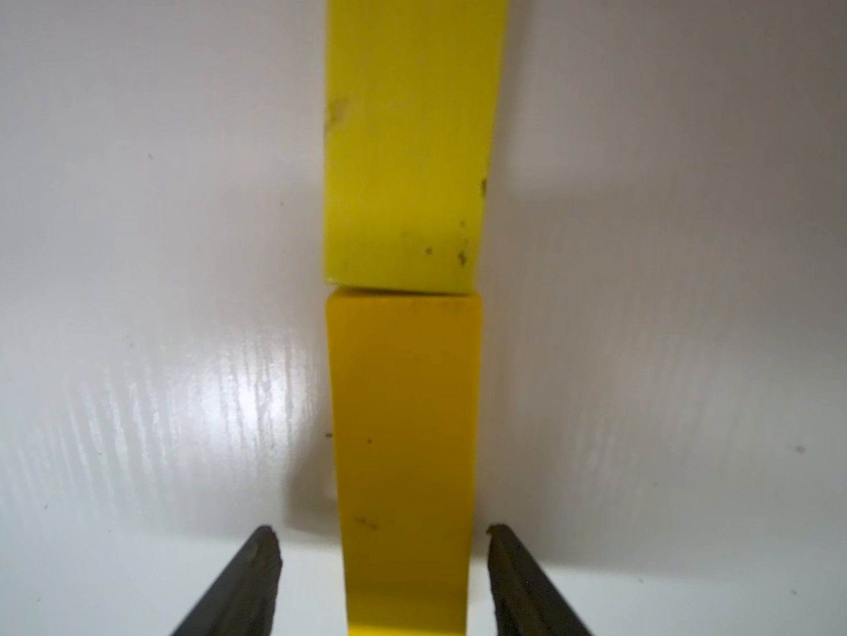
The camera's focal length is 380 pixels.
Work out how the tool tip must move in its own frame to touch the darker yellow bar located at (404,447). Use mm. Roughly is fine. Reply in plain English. To get to the darker yellow bar located at (404,447): 5 mm to the right, 31 mm up and 0 mm forward.
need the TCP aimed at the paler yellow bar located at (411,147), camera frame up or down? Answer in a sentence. Shift up, then it points at the paler yellow bar located at (411,147).
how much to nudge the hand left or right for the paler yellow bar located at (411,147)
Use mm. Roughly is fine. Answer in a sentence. It's 5 mm to the right.
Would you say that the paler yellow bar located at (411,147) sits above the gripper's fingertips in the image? Yes.
